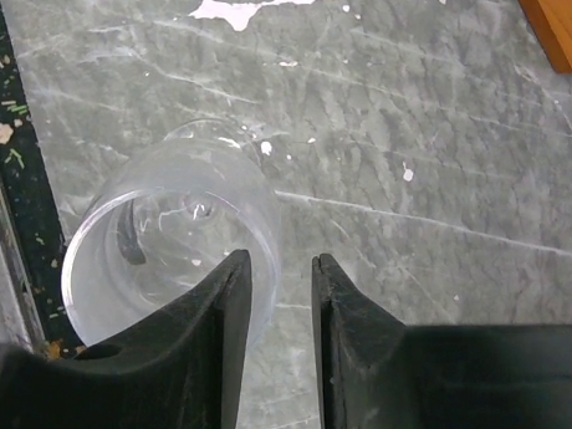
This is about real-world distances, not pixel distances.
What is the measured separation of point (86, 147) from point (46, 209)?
0.050 m

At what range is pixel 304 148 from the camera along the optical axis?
0.307 metres

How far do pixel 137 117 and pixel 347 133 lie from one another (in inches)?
5.07

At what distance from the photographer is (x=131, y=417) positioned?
5.1 cm

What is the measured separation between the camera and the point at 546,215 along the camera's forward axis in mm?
335

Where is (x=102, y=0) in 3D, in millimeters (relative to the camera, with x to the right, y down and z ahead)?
(-104, -121, 275)

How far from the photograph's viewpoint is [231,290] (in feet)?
0.360

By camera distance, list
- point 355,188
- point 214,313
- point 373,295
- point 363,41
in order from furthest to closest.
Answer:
point 373,295, point 355,188, point 363,41, point 214,313

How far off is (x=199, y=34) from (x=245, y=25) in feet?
0.090

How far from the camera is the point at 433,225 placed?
1.080ft

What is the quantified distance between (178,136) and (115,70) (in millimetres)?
52

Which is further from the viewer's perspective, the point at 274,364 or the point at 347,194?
the point at 274,364

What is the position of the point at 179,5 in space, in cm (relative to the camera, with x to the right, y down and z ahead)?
(-6.1, -12.0, 27.9)

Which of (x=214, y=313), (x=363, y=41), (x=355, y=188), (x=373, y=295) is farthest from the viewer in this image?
(x=373, y=295)

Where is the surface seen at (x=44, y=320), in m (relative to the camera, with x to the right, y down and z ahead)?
(-0.159, 0.069, 0.326)

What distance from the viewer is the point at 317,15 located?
287 mm

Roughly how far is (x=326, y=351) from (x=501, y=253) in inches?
10.51

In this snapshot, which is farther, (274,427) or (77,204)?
(274,427)

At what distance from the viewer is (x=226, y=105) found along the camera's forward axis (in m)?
0.296

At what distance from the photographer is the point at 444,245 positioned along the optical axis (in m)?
0.334

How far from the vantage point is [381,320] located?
0.091 meters

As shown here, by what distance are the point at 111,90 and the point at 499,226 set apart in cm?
26.8

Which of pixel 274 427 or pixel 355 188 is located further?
pixel 274 427
